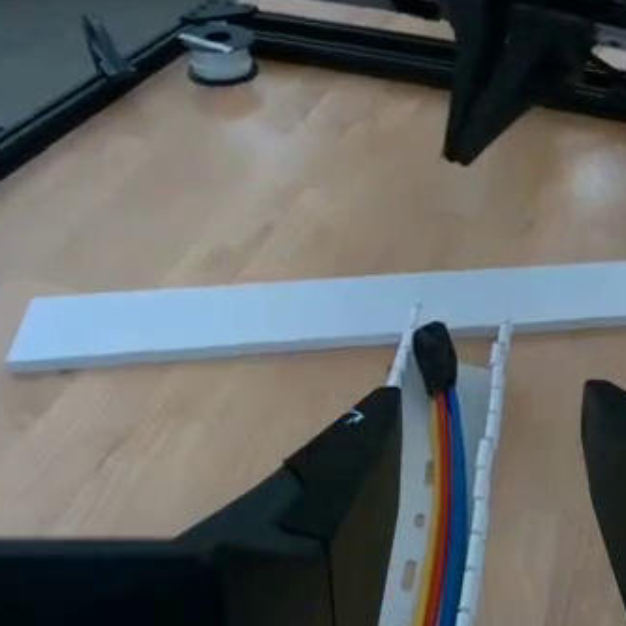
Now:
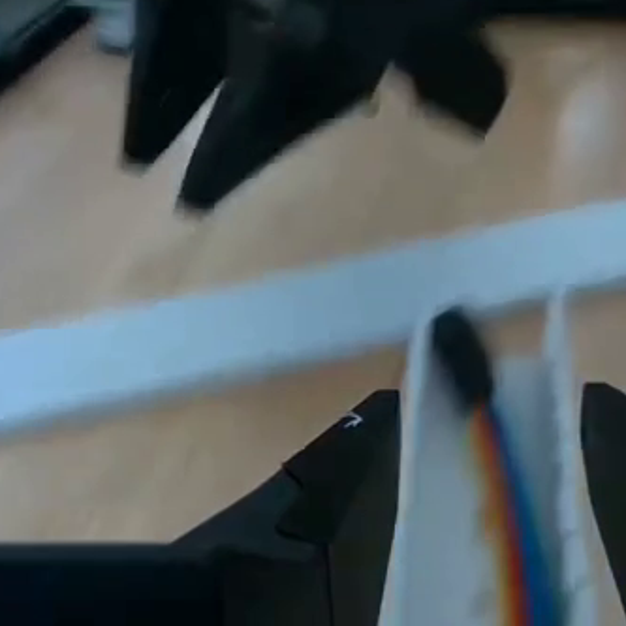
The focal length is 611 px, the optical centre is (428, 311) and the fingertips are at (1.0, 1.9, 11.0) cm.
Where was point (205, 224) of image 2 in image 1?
[268, 230]
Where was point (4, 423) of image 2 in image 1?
[104, 359]
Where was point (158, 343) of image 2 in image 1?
[220, 315]
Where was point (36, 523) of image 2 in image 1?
[121, 431]
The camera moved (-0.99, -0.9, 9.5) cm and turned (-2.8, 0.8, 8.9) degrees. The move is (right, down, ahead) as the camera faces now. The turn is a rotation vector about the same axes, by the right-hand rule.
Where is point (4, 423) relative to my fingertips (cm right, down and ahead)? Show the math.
Same point in image 1: (104, 359)
Lens distortion: small
Without the rotation = (104, 359) rotated by (2.8, -0.8, -8.9) degrees = (104, 380)
Parallax in x = 104 - 4 = 100 px
Pixels from centre = 104 - 428 = -324 px
Depth = (focal length * move right - pixels from centre * move ahead) / parallax = (611 * (-0.99) - (-324) * 9.5) / 100 = (-604.89 - (-3078)) / 100 = 2473.11 / 100 = 24.7 cm
Right of the camera ~ -17.3 cm
Down from the camera ~ 4.6 cm
From the fingertips = (right, down, depth) - fingertips = (-17.3, 4.6, 24.7) - (1.0, 1.9, 11.0) = (-18.3, 2.7, 13.7) cm
Between the fingers? no
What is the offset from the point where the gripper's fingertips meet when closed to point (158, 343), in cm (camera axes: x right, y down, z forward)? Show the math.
Same point in image 1: (220, 315)
Lens distortion: small
Without the rotation = (220, 315) rotated by (2.8, -0.8, -8.9) degrees = (211, 318)
Parallax in x = 211 - 158 = 53 px
Pixels from centre = 211 - 428 = -217 px
Depth = (focal length * move right - pixels from centre * move ahead) / parallax = (611 * (-0.99) - (-217) * 9.5) / 53 = (-604.89 - (-2061.5)) / 53 = 1456.61 / 53 = 27.5 cm
Right of the camera = (x - centre x) * depth / focal length = (158 - 428) * 27.5 / 611 = -12.2 cm
Down from the camera = (y - centre y) * depth / focal length = (343 - 311) * 27.5 / 611 = 1.4 cm
From the fingertips = (right, down, depth) - fingertips = (-12.2, 1.4, 27.5) - (1.0, 1.9, 11.0) = (-13.2, -0.5, 16.5) cm
Between the fingers? no
